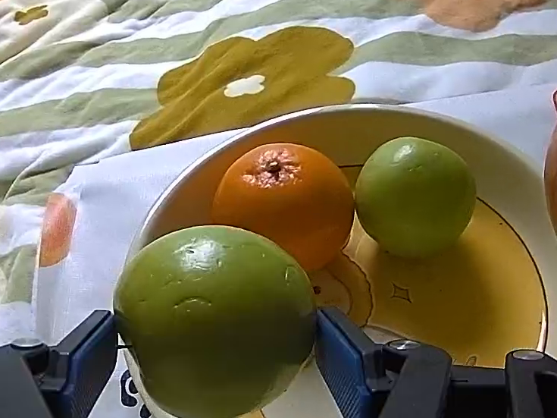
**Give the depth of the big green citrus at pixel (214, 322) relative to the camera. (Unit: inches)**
Around 4.9 in.

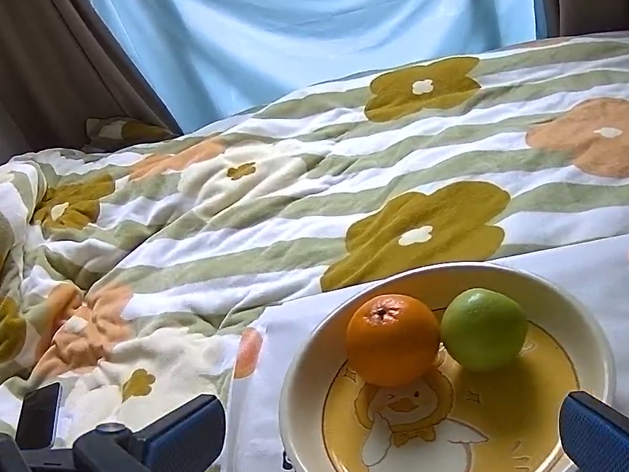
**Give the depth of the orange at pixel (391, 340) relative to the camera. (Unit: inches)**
Around 12.9 in.

